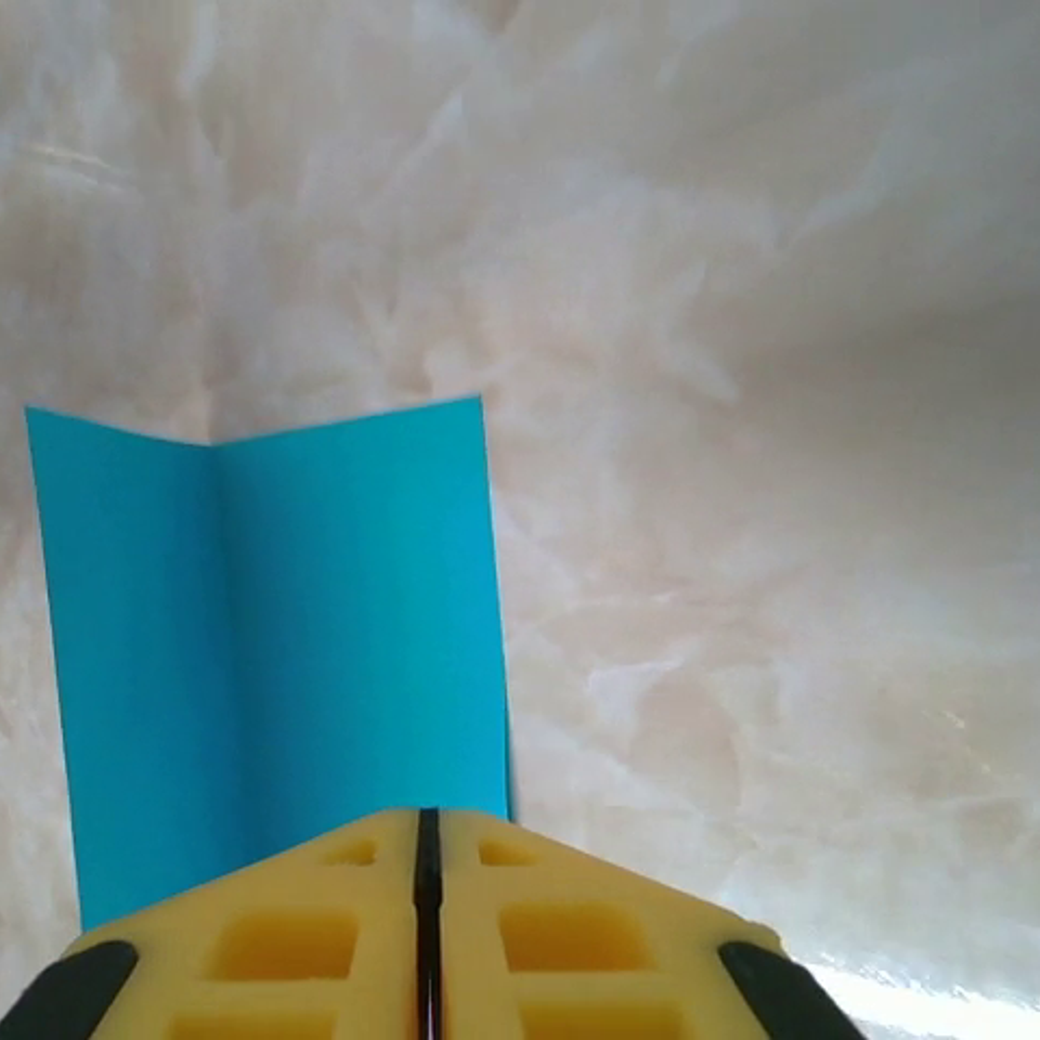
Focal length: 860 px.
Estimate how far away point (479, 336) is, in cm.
18.3
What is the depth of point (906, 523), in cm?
13.3
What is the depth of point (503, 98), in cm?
17.5
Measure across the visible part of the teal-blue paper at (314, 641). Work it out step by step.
Actual size: about 10.4 cm
Endpoints: (57, 669), (499, 621)
Size in pixels = sqrt((499 - 57)^2 + (669 - 621)^2) = 445 px
